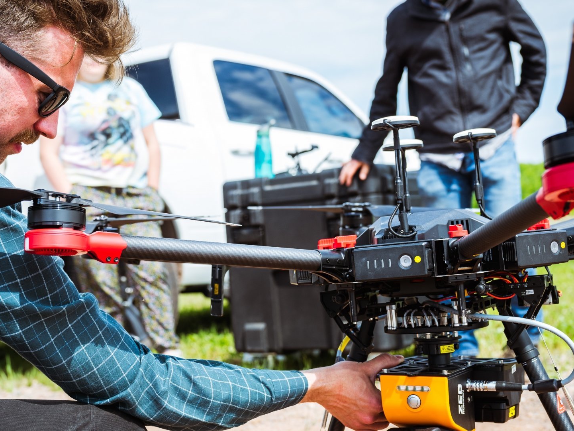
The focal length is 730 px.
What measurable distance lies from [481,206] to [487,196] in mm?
2062

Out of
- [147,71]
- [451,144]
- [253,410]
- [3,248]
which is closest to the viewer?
[3,248]

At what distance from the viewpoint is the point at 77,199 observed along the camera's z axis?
47.9 inches

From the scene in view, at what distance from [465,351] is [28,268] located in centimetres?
257

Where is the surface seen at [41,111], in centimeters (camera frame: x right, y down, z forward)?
(-58, -25, 168)

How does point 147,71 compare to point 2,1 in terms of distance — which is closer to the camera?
point 2,1

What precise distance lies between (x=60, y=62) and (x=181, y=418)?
0.87 m

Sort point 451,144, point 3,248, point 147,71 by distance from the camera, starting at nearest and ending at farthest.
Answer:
point 3,248 → point 451,144 → point 147,71

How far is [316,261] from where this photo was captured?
146 cm

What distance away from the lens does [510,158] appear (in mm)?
3724

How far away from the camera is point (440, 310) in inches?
61.7

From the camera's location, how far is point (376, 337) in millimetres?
3877

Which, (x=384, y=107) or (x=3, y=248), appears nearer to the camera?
(x=3, y=248)

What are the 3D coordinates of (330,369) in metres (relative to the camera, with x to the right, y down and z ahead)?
(0.10, 0.36, 1.72)

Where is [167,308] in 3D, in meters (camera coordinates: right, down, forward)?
(-0.71, 0.55, 4.29)

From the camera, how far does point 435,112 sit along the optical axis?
3.76m

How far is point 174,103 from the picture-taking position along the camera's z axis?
5.39 metres

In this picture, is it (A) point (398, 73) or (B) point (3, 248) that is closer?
(B) point (3, 248)

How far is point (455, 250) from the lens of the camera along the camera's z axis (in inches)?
55.1

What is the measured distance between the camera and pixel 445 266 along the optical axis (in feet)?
4.67

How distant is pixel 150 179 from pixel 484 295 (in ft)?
9.72

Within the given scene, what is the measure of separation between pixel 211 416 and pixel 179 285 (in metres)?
3.57

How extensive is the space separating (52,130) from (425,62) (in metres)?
2.50
